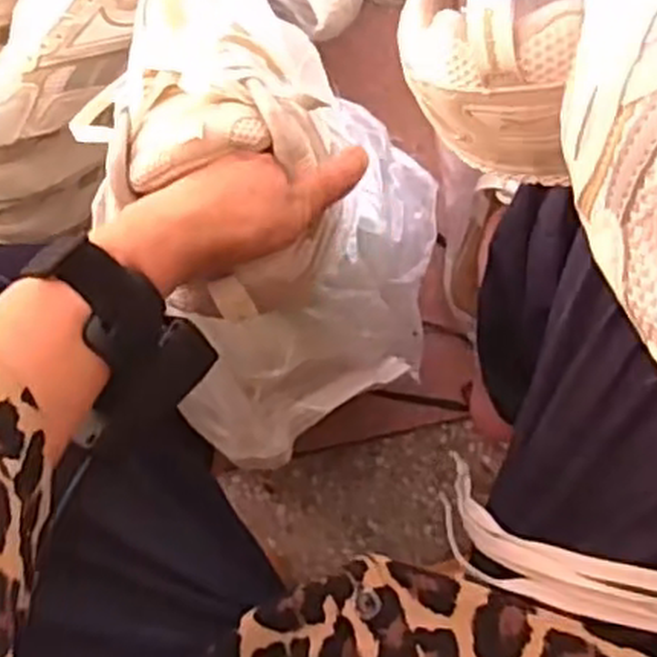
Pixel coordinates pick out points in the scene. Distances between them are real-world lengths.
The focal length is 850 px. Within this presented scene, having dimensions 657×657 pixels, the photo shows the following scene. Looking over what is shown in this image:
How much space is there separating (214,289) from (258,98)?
96 millimetres

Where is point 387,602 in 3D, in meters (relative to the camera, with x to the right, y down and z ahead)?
(0.024, 0.116, 0.391)

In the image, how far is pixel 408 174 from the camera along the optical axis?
0.711 m

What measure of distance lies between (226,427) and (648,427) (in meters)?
0.299

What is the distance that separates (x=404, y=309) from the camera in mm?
741

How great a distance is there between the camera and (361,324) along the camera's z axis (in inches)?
23.69

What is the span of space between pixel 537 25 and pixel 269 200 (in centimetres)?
14.7

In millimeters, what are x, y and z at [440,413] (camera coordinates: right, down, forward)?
(107, 79, 854)

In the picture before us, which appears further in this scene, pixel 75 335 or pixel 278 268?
pixel 278 268

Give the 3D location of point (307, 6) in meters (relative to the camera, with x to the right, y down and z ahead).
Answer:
(-0.016, -0.245, 0.622)

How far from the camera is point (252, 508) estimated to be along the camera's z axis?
0.866m

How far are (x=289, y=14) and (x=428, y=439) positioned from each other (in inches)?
17.07

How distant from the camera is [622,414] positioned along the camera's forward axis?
383mm

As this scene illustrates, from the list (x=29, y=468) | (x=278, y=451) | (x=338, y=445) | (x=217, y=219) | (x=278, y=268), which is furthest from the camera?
(x=338, y=445)

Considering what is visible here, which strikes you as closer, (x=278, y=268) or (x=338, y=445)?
(x=278, y=268)

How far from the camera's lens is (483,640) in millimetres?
378

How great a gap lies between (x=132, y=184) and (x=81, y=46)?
0.203 m

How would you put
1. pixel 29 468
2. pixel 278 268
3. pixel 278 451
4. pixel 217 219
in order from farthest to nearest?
pixel 278 451, pixel 278 268, pixel 217 219, pixel 29 468

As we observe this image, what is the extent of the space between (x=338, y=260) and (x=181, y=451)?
165 mm

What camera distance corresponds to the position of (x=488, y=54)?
284 millimetres

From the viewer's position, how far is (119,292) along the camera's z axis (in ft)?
1.063

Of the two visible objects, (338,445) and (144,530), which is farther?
(338,445)

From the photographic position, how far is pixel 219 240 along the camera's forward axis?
0.357m
